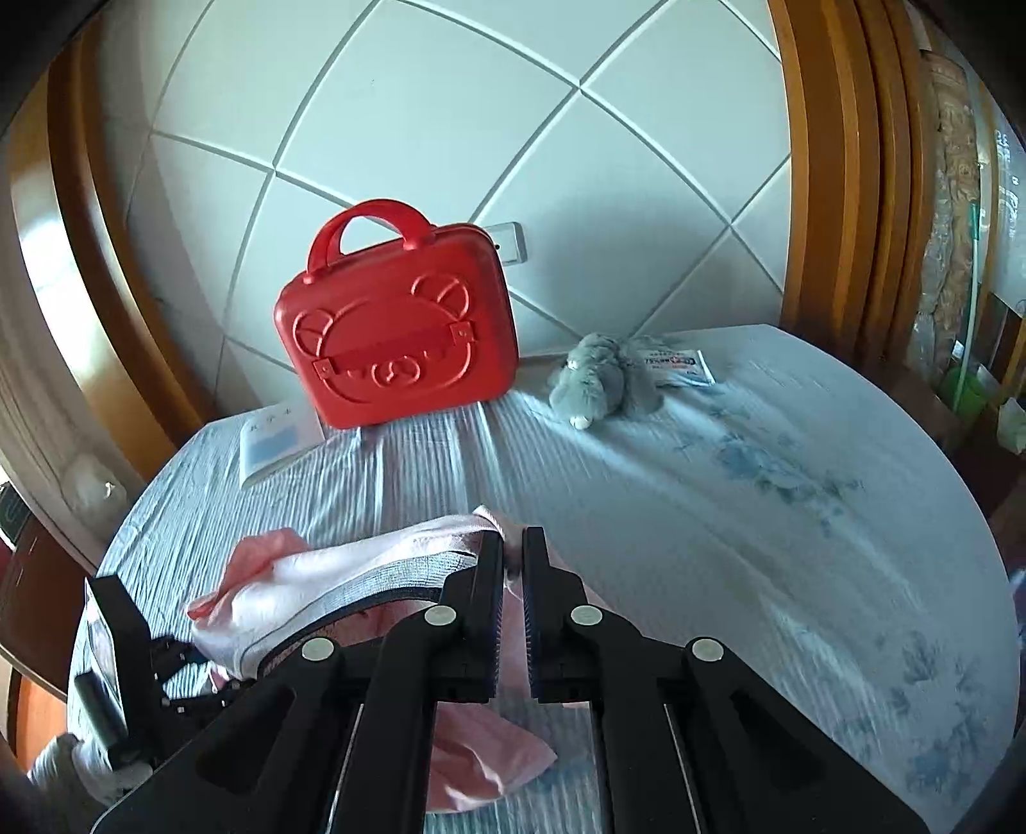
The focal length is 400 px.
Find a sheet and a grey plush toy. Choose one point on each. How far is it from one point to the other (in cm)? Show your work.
Sheet: at (778, 514), depth ≈ 33.7 cm
Grey plush toy: at (603, 378), depth ≈ 46.8 cm
Offset in the image plane ≈ 22.3 cm
Depth offset = 46.8 - 33.7 = 13.1 cm
Total distance = √(offset in the image plane² + depth offset²) = √(22.3² + 13.1²) = 25.9 cm
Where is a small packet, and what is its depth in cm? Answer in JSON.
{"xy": [674, 369], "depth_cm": 51.7}
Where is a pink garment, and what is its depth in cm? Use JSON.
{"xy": [482, 757], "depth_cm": 21.6}
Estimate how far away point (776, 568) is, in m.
0.295
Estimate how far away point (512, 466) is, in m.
0.461
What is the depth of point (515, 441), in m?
0.495
